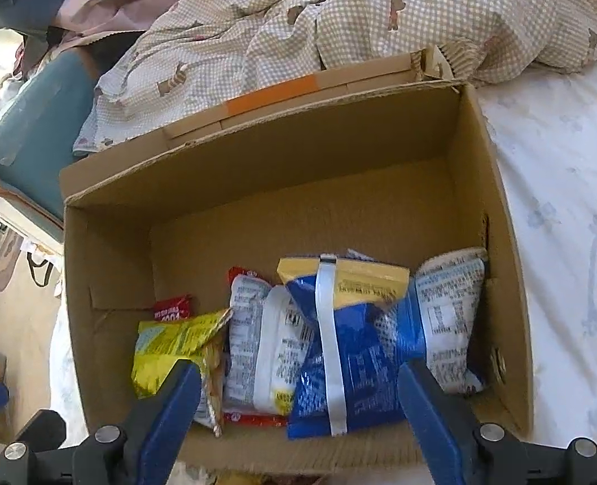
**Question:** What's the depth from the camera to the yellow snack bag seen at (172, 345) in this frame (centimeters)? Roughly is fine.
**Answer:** Roughly 22 centimeters

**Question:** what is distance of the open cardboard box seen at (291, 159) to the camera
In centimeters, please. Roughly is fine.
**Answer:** Roughly 23 centimeters

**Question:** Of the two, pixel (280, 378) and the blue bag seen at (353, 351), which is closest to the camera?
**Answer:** The blue bag seen at (353, 351)

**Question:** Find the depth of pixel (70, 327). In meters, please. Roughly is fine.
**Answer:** Roughly 0.20 meters

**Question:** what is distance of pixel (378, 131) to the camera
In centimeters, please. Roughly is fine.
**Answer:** Roughly 20 centimeters

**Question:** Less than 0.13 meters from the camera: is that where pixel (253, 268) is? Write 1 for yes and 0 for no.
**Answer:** 0

